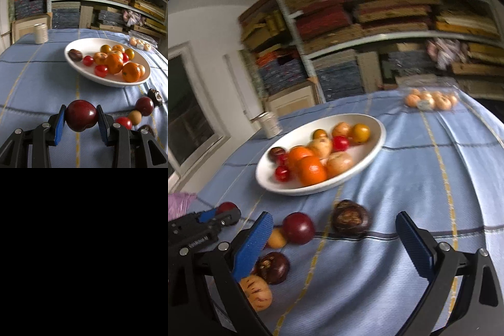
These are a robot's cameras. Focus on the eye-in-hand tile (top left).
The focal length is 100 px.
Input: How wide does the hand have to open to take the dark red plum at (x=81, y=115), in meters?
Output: 0.039 m.
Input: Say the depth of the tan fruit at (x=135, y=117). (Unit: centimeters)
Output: 13.4 cm.
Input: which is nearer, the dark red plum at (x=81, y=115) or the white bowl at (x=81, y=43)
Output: The dark red plum.
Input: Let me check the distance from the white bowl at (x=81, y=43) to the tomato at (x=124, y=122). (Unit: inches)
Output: 11.1 in.
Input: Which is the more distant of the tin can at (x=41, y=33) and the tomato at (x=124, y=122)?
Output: The tin can.
